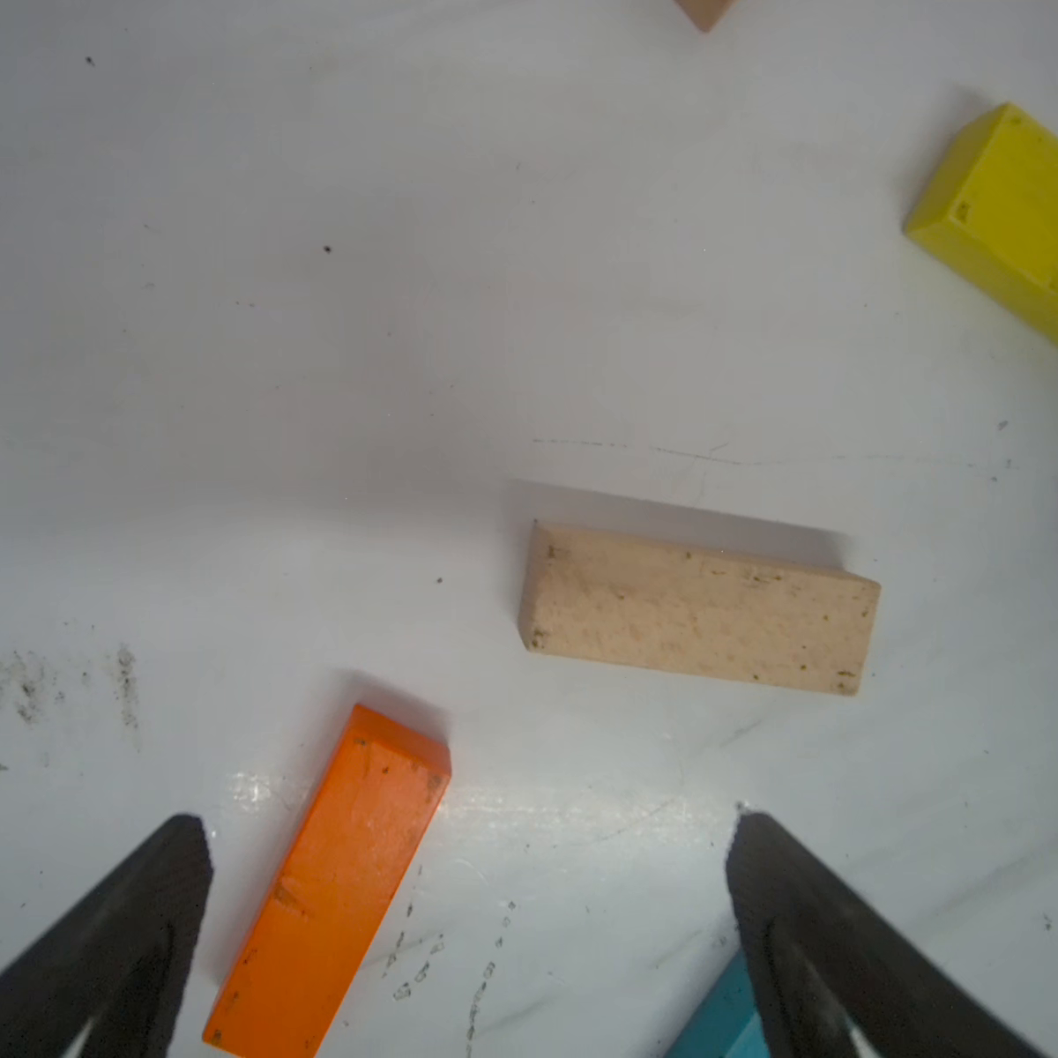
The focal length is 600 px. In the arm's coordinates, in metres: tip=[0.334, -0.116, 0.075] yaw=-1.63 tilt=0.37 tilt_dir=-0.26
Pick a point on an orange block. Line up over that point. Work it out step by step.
Orange block: at (388, 773)
Going straight down, the gripper lands at: (453, 689)
Gap right in the image ≈ -0.017 m
Gap up in the image ≈ -0.015 m
Image right, in the arm's axes = (cos(yaw), sin(yaw)) = (cos(-1.63), sin(-1.63)) = (-0.059, -0.998)
Image up, in the arm's axes = (-sin(yaw), cos(yaw)) = (0.998, -0.059)
Move = gap right × image right + gap up × image up = -0.017 × (-0.059, -0.998) + (-0.015) × (0.998, -0.059) = (-0.014, 0.018) m
Target = tip + move = (0.334, -0.116) + (-0.014, 0.018) = (0.320, -0.098) m
Distance to move = √((-0.014)² + 0.018²) = 0.023 m
Already lined up (within 0.02 m)? 0.023 ≥ 0.02, so no
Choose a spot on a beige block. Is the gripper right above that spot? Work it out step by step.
Beige block: at (629, 600)
Going straight down, the gripper lands at: (453, 689)
Gap right in the image ≈ 0.043 m
Gap up in the image ≈ 0.025 m
Image right, in the arm's axes = (cos(yaw), sin(yaw)) = (cos(-1.63), sin(-1.63)) = (-0.059, -0.998)
Image up, in the arm's axes = (-sin(yaw), cos(yaw)) = (0.998, -0.059)
Move = gap right × image right + gap up × image up = 0.043 × (-0.059, -0.998) + 0.025 × (0.998, -0.059) = (0.022, -0.044) m
Target = tip + move = (0.334, -0.116) + (0.022, -0.044) = (0.356, -0.160) m
Distance to move = √(0.022² + (-0.044)²) = 0.049 m
Lined up (within 0.02 m)? 0.049 ≥ 0.02, so no
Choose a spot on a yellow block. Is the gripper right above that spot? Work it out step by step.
Yellow block: at (1023, 218)
Going straight down, the gripper lands at: (453, 689)
Gap right in the image ≈ 0.134 m
Gap up in the image ≈ 0.109 m
Image right, in the arm's axes = (cos(yaw), sin(yaw)) = (cos(-1.63), sin(-1.63)) = (-0.059, -0.998)
Image up, in the arm's axes = (-sin(yaw), cos(yaw)) = (0.998, -0.059)
Move = gap right × image right + gap up × image up = 0.134 × (-0.059, -0.998) + 0.109 × (0.998, -0.059) = (0.101, -0.140) m
Target = tip + move = (0.334, -0.116) + (0.101, -0.140) = (0.435, -0.256) m
Distance to move = √(0.101² + (-0.140)²) = 0.173 m
Lined up (within 0.02 m)? 0.173 ≥ 0.02, so no
